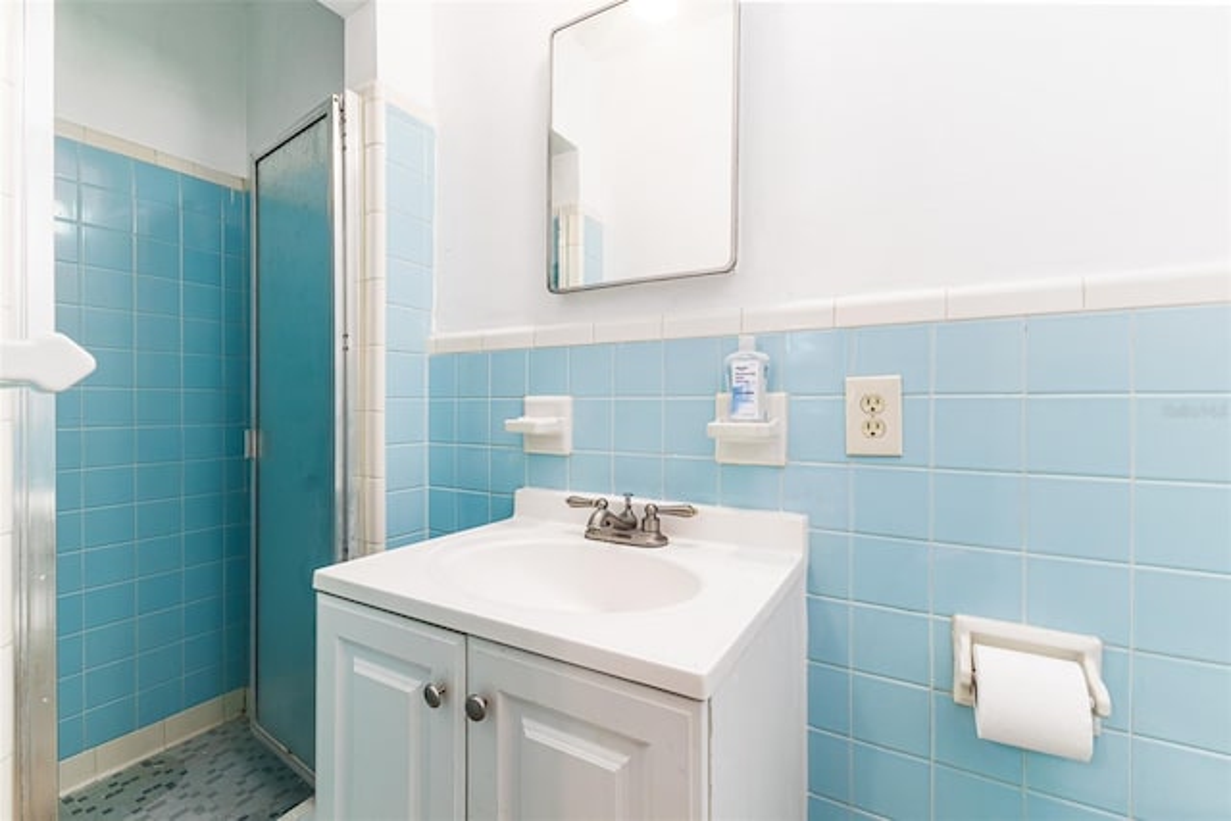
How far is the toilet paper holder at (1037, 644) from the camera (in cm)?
76.7
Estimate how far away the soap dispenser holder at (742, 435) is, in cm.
94.4
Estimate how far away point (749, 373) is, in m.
0.928
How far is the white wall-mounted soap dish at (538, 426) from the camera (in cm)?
116.9
